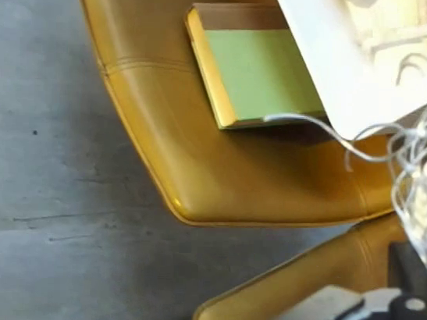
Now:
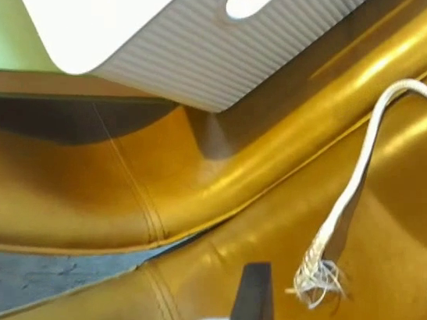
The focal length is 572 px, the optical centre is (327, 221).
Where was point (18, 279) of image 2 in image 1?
hidden
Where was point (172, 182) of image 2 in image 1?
[374, 176]
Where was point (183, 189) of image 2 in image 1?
[382, 182]
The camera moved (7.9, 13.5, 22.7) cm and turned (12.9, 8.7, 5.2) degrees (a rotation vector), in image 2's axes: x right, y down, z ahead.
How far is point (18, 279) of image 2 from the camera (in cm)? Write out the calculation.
In image 1: hidden, so can't triangulate
Estimated depth ≈ 66.0 cm
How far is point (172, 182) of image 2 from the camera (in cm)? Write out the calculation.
In image 1: (374, 176)
Lens distortion: small
With the camera's turn undone = (374, 176) rotated by (-12.9, -8.7, -5.2) degrees = (288, 305)
Shift in y = 305 - 182 = 123 px
Pixels from centre = 305 - 221 = 84 px
Depth = (focal length * move down - pixels from centre * move ahead) / shift = (572 * 13.5 - 84 * 22.7) / 123 = (7722 - 1906.8) / 123 = 5815.2 / 123 = 47.3 cm
